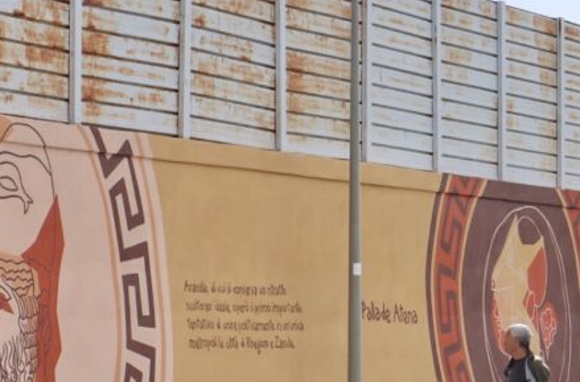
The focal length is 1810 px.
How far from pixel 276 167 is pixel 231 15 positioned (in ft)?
5.27

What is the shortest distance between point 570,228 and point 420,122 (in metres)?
3.89

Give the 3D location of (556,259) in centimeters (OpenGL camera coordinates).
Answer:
(351, -90, -2389)

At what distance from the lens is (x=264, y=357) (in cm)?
1812

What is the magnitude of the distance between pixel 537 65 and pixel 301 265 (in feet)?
20.7

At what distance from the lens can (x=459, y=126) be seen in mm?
22064

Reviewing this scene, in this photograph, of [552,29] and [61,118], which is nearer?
[61,118]

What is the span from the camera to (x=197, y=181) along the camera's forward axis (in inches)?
687

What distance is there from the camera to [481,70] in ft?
73.9

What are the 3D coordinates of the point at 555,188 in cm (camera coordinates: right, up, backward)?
(350, 3, -2399)

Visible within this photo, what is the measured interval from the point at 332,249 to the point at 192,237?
2.45 meters

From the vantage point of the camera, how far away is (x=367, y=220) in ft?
65.9

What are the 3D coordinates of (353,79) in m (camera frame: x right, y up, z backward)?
(0.64, 1.12, -18.32)

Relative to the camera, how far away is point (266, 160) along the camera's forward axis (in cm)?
1837

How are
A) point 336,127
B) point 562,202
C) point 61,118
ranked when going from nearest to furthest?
point 61,118 → point 336,127 → point 562,202

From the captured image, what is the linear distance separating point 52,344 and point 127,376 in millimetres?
981

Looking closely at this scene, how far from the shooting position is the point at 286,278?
18.5 metres

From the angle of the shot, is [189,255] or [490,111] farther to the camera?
[490,111]

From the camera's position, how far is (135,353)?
1642 centimetres

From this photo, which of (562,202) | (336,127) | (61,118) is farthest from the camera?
(562,202)

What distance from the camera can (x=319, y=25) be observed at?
63.9 ft

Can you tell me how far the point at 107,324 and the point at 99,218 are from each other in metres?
0.95
